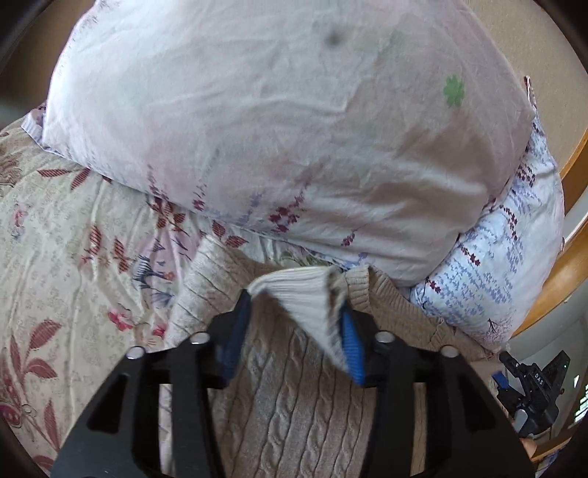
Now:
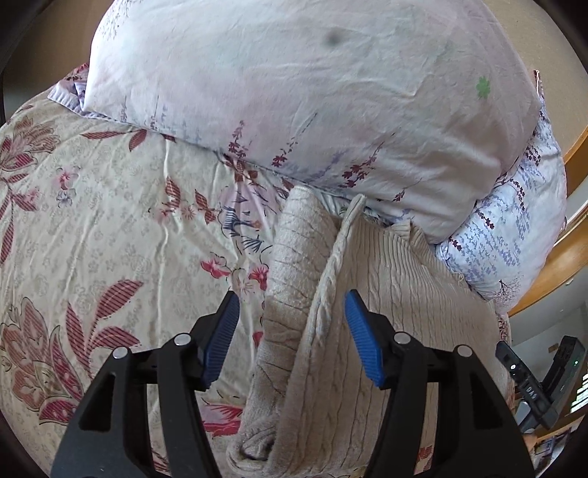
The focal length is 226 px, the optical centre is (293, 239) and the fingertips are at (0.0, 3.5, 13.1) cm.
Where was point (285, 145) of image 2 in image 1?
[195, 188]
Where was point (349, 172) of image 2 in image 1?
[276, 215]
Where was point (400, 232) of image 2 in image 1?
[354, 279]
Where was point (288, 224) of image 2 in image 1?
[188, 282]
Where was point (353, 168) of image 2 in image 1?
[279, 210]
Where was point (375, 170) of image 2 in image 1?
[307, 212]
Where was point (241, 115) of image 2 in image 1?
[147, 159]
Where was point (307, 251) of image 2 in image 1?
[203, 315]
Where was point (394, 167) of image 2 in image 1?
[332, 207]
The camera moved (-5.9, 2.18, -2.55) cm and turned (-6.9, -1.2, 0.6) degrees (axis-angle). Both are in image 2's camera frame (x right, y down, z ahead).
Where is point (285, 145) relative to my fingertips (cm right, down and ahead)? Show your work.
Match in image 1: (195, 188)
Lens distortion: too large to triangulate
Depth by eye ≈ 16.6 cm
Right of the camera ≈ -0.6 cm
Down from the camera ≈ -7.4 cm
From the fingertips = (right, down, depth) - fingertips = (-0.6, -7.4, 16.6) - (0.0, 3.5, 13.1) = (-0.6, -10.9, 3.5) cm
Between the fingers? no
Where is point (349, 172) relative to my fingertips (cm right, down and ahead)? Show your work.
Match in image 1: (276, 215)
Lens distortion: small
Without the rotation = (276, 215) rotated by (6.9, 1.2, -0.6) degrees = (280, 187)
Parallax in x = 280 - 349 = -69 px
Pixels from centre = 280 - 293 = -13 px
Depth = (focal length · move right - pixels from centre · move ahead) / parallax = (226 · (-5.9) - (-13) · (-2.55)) / (-69) = (-1333.4 - 33.15) / (-69) = -1366.55 / (-69) = 19.8 cm
Right of the camera ≈ 5.2 cm
Down from the camera ≈ -6.2 cm
From the fingertips = (right, down, depth) - fingertips = (5.2, -6.2, 19.8) - (0.0, 3.5, 13.1) = (5.2, -9.7, 6.7) cm
Between the fingers? no
